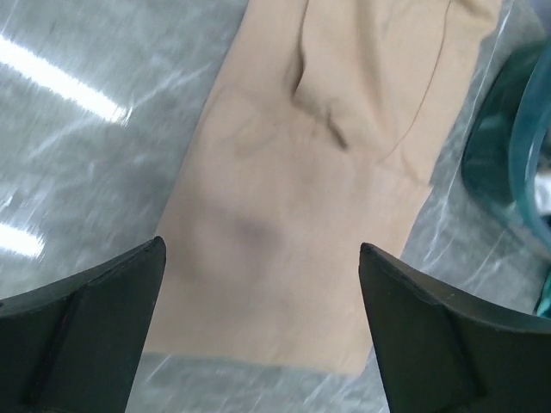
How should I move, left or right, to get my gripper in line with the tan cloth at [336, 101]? right
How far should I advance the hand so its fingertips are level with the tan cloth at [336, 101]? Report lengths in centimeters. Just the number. 16.0
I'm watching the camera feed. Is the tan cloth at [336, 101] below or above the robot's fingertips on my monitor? above
